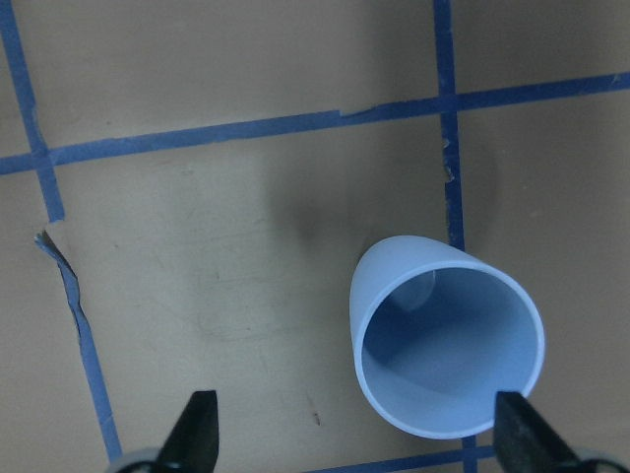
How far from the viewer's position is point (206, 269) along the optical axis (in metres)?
0.284

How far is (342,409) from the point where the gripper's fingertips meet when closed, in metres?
0.161

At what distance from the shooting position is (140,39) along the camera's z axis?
25.3 cm

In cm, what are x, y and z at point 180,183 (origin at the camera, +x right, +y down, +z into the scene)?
(-8.1, -3.2, 27.1)

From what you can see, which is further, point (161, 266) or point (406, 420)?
point (161, 266)

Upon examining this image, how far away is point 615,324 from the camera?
1.002 ft

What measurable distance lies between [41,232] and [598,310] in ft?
1.172

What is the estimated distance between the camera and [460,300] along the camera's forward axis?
0.265 meters

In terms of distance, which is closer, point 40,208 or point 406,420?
point 406,420

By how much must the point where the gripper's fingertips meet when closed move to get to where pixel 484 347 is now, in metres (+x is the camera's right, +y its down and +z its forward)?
(0.074, -0.001, 0.075)

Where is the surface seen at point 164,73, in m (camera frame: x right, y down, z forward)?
(-0.086, -0.093, 0.257)

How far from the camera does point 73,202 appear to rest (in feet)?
0.887

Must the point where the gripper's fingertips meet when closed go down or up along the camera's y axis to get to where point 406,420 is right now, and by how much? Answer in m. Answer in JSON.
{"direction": "down", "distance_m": 0.023}

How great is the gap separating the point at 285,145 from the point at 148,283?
0.396 feet

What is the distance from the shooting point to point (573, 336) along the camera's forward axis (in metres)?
0.306

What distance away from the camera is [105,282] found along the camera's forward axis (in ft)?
0.927

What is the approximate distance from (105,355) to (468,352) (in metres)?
0.222

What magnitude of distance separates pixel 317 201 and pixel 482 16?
0.141 meters

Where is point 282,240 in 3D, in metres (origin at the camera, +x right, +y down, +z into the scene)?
(-0.022, 0.002, 0.282)

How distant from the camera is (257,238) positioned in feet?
0.922

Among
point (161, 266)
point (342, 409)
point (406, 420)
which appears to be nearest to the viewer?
point (406, 420)

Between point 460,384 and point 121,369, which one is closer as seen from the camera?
point 460,384

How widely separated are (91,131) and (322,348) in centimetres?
19.2

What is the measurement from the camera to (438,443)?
320 mm

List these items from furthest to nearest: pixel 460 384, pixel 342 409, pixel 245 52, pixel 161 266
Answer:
pixel 342 409, pixel 161 266, pixel 245 52, pixel 460 384

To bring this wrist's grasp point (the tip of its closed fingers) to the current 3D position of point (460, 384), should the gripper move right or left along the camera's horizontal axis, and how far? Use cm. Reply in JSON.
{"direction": "right", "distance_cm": 5.9}

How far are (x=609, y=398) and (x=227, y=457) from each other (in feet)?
0.882
